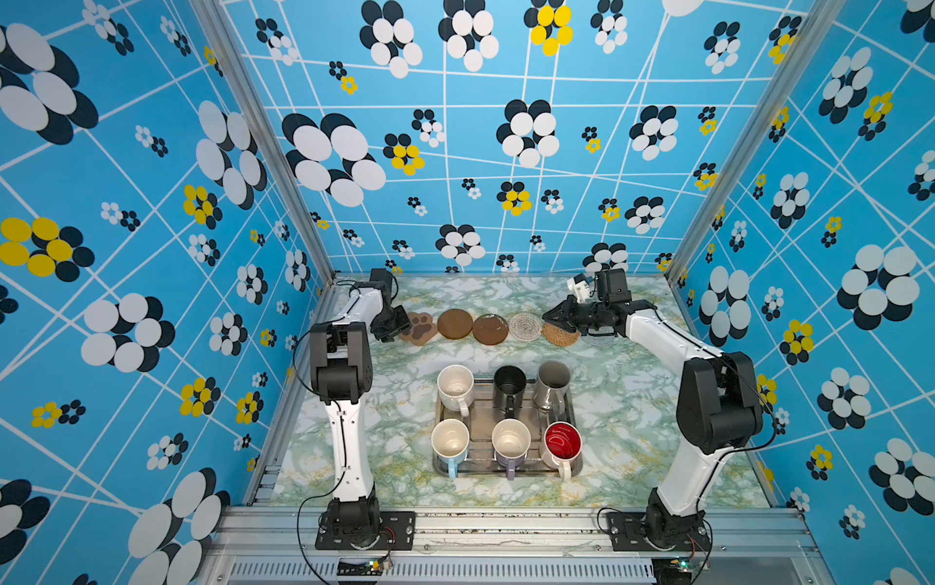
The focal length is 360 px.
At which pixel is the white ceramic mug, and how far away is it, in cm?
(456, 381), 93.9 cm
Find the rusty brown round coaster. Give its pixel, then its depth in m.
(488, 329), 1.085 m
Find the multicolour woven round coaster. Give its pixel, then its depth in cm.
(524, 326), 108.4 cm
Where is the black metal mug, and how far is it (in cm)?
(509, 384), 94.0 cm
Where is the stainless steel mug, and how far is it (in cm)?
(552, 377), 88.0 cm
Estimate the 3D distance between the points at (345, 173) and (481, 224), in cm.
41.5
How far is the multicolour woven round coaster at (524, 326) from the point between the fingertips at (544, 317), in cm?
16.3
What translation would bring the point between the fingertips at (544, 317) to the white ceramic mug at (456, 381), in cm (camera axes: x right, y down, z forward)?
-22.9, 16.7, 1.1
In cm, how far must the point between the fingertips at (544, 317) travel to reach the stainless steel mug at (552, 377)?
15.3
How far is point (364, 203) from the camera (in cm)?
106.3
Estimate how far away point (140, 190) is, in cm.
57.7
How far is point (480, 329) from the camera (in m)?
1.08
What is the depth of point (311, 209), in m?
1.07
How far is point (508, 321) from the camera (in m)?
1.10
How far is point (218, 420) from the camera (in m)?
0.75
